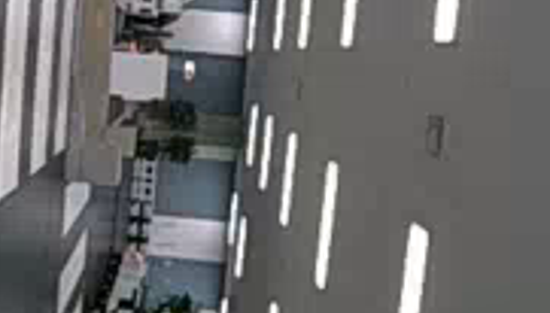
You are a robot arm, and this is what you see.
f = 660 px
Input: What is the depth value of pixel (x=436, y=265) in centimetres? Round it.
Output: Estimated at 418 cm.
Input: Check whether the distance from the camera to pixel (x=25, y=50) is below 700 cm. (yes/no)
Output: yes
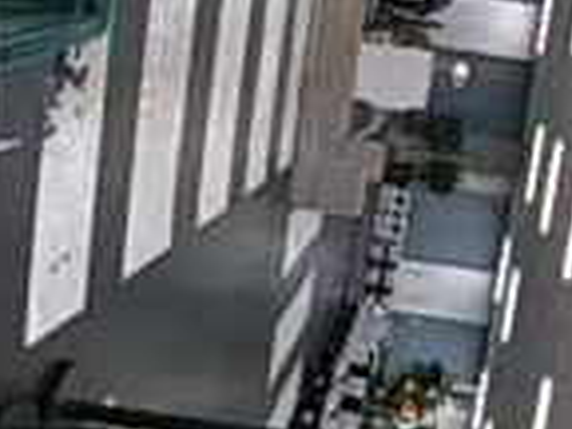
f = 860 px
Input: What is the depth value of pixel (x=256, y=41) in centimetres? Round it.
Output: Estimated at 480 cm.
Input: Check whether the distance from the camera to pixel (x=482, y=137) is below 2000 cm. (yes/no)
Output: yes
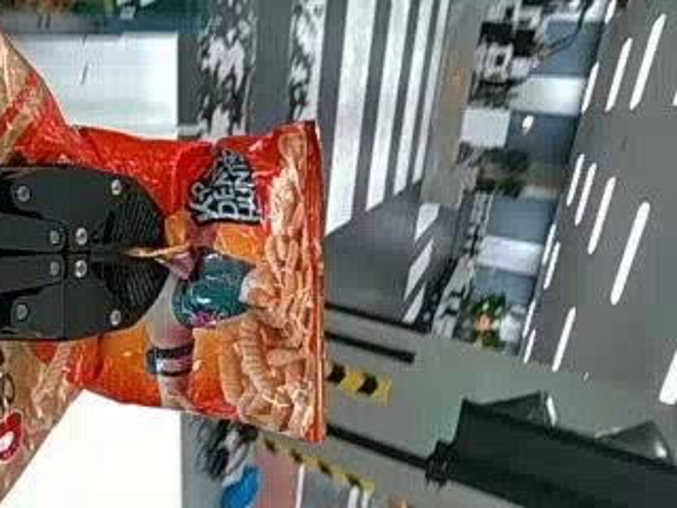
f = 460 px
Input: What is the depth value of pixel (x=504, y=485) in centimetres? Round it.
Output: Estimated at 152 cm.
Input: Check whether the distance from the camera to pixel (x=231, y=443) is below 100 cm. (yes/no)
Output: no
